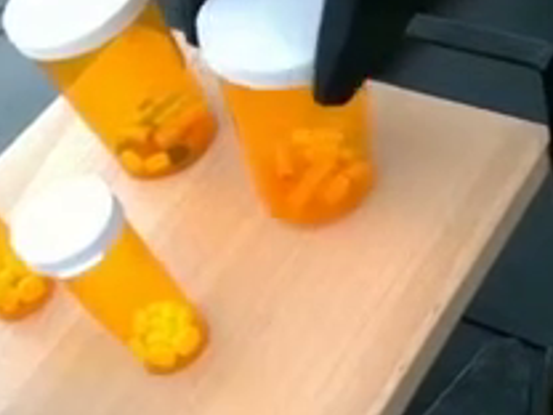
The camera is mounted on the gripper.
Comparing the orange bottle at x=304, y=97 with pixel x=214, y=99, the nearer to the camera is the orange bottle at x=304, y=97.
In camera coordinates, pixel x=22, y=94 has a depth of 2129 millimetres.
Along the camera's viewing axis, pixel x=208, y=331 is 265 millimetres out.
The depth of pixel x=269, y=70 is 234 millimetres.
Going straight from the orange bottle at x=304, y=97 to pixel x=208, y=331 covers 77 millimetres.
